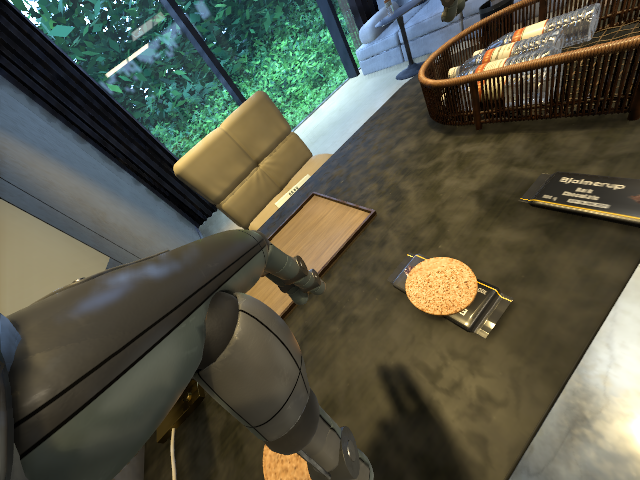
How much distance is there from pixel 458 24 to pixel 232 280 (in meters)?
3.571

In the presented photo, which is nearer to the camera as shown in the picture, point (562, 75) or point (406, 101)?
point (562, 75)

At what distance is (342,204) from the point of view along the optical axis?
2.121 ft

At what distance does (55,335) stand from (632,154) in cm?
61.8

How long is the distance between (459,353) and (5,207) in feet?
2.566

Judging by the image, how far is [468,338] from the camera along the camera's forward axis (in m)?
0.315

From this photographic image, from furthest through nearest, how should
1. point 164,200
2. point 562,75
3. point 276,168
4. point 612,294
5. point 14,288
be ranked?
point 164,200
point 276,168
point 562,75
point 14,288
point 612,294

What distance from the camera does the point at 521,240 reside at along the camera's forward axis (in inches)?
14.06

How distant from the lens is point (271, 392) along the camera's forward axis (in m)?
0.084

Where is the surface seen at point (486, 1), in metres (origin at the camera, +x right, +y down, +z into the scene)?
(1.542, -2.208, 2.192)

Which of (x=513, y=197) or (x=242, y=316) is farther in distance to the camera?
(x=513, y=197)

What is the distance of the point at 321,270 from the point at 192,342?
45.0 cm

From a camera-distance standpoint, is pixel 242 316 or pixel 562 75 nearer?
pixel 242 316

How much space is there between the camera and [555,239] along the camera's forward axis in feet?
1.098

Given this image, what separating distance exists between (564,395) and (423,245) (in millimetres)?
856

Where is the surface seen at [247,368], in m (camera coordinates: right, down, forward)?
(-0.024, 0.043, 0.079)

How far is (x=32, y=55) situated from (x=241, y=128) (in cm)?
225.7

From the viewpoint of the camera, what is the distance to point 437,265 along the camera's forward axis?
382mm

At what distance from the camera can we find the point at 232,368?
0.254 ft

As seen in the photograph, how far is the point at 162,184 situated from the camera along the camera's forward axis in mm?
2836

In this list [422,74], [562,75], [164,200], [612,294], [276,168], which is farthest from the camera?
[164,200]

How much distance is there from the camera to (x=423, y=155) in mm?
607

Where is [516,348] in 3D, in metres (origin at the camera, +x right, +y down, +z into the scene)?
(0.236, 0.130, 0.284)
